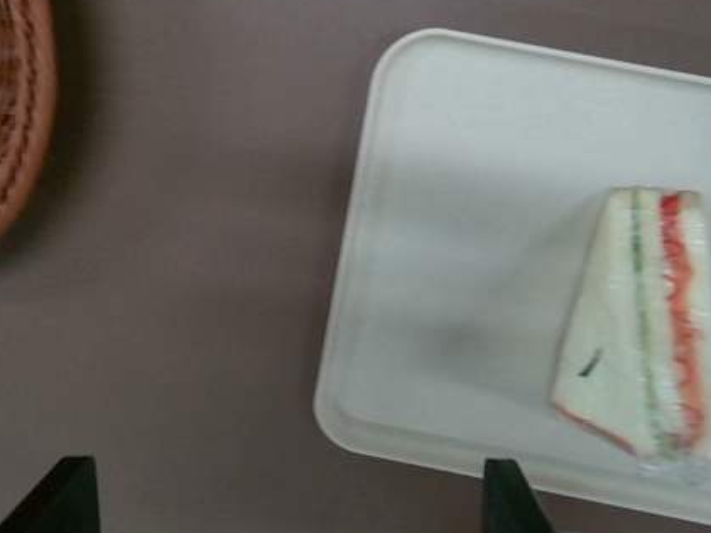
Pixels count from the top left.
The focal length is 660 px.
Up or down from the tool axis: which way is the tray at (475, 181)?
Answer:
up
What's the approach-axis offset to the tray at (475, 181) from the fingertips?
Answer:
~22.4 cm
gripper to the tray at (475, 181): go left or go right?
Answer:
right
